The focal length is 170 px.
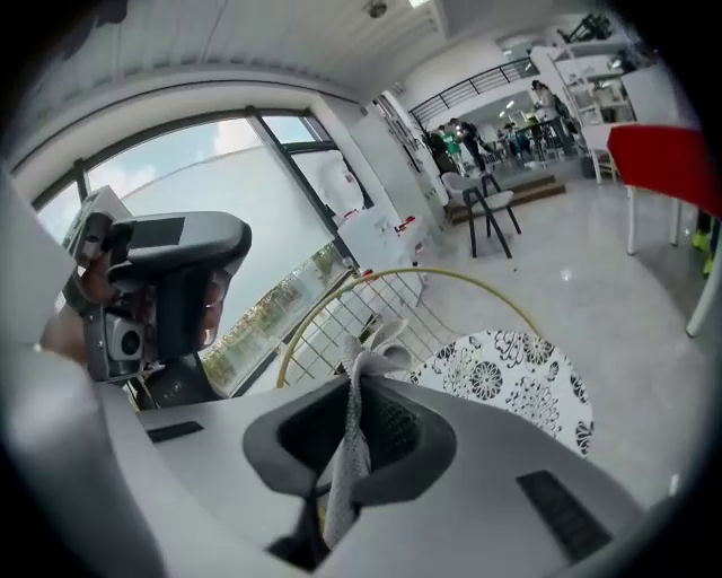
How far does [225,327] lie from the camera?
1.008 m

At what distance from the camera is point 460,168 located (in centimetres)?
355.5

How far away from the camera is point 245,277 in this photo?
1.140m

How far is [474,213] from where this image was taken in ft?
3.823

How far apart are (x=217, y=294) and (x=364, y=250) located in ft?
3.772

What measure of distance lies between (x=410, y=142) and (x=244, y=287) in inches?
107.77

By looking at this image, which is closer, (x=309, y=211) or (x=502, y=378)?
(x=502, y=378)

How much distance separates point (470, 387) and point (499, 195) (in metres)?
1.636

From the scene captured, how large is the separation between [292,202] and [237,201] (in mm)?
515

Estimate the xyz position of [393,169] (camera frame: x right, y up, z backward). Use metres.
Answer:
(0.434, 1.478, -1.773)

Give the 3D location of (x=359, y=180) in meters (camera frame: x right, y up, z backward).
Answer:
(0.030, 1.500, -2.031)

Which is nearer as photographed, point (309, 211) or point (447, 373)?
point (447, 373)

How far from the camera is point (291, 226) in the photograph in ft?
4.745

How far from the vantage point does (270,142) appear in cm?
127.5

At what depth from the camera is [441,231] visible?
2.002 metres

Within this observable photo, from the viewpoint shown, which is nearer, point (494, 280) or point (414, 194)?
point (494, 280)

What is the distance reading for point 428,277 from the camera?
5.241ft
